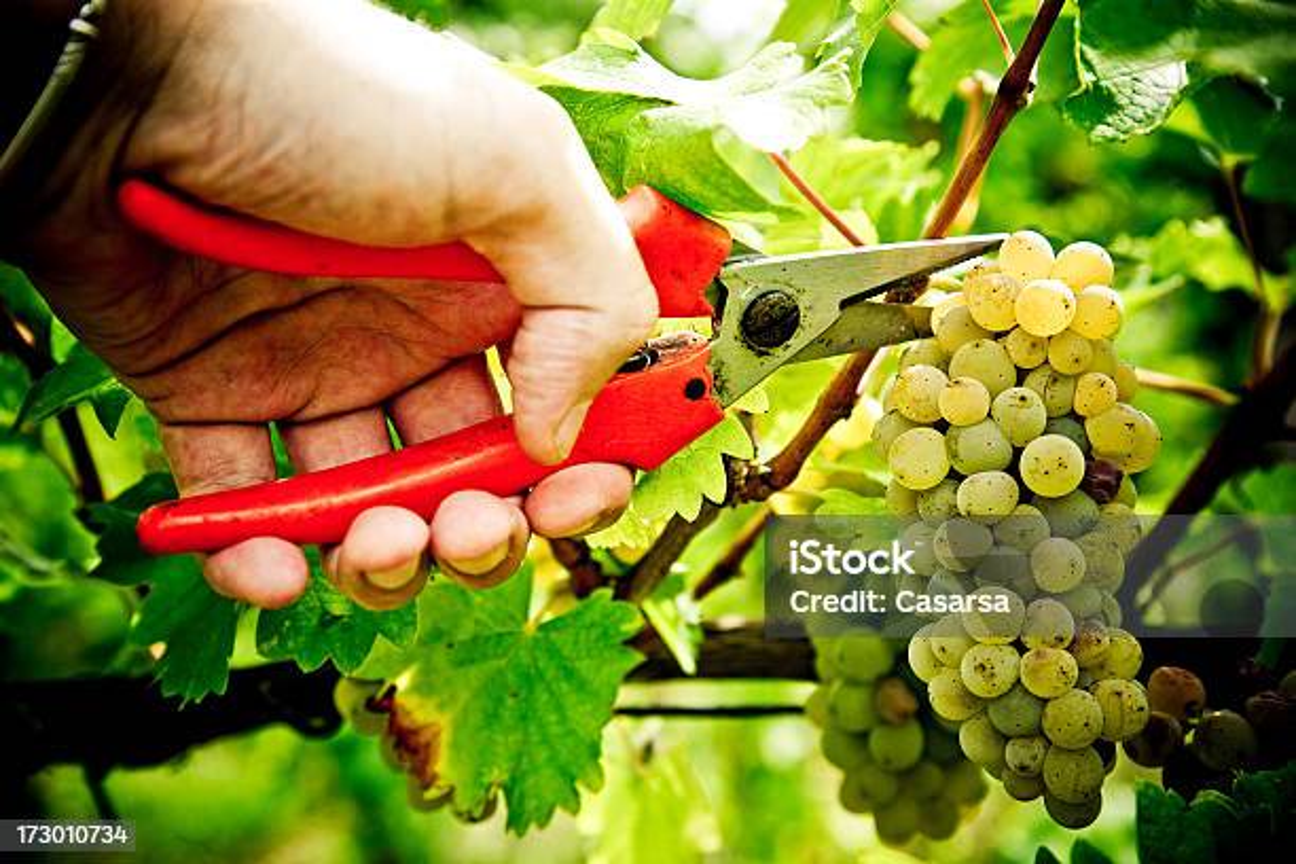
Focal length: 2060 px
The real width of the grape bunch at (1023, 519) is roughly 4.9 centimetres.
The metal blade at (818, 303) sits 44.4 centimetres from the camera.
At full length, the metal blade at (818, 303) measures close to 6.7 centimetres.
The real-world length of the grape bunch at (1023, 519) comes to approximately 12.6 centimetres.
